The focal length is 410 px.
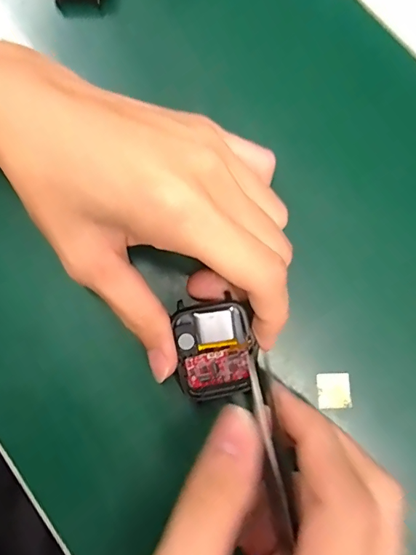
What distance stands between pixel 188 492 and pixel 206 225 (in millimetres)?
96

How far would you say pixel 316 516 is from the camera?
0.483 feet

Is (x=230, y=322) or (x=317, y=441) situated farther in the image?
(x=230, y=322)

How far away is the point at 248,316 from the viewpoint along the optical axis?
0.200 metres

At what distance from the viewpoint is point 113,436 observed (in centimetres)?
20.9

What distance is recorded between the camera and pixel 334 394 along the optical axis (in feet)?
0.696

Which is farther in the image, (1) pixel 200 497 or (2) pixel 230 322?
(2) pixel 230 322

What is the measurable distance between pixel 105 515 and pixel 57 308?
0.309ft

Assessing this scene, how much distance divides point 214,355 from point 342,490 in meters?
0.076

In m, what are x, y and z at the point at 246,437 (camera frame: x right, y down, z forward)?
(0.014, 0.058, 0.168)

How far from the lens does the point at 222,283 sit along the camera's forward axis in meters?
0.202

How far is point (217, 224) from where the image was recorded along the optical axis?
0.502ft

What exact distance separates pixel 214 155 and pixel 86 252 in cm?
6.7

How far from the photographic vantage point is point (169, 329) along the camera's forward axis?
0.193m

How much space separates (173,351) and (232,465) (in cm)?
5.3

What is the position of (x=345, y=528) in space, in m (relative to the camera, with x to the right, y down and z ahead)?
(0.042, 0.075, 0.143)

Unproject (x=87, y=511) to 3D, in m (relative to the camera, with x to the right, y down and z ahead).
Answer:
(-0.053, 0.100, 0.199)

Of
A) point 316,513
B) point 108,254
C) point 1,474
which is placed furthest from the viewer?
point 1,474

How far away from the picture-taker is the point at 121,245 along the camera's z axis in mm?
181

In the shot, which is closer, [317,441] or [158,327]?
[317,441]

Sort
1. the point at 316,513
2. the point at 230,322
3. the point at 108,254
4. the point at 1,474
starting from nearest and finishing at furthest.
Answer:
1. the point at 316,513
2. the point at 108,254
3. the point at 230,322
4. the point at 1,474

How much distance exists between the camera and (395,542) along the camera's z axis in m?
0.155

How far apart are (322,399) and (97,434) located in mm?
108
